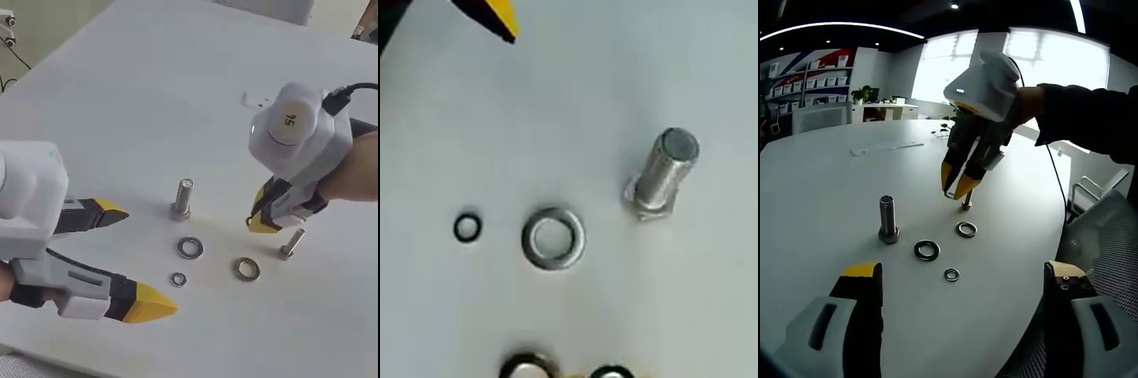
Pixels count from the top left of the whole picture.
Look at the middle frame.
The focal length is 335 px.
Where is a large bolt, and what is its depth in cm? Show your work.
Location: (657, 174)
Opposite edges: (645, 165), (680, 183)
Apparent span = sqrt((680 - 645)^2 + (183 - 165)^2) = 39 px
Actual span: about 1.8 cm
Depth = focal length * actual span / apparent span = 335 * 1.8 / 39 = 15.5 cm
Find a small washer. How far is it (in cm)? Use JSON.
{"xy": [467, 229], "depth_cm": 18.4}
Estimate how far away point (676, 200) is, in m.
0.20
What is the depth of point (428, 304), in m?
0.17
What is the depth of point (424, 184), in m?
0.19
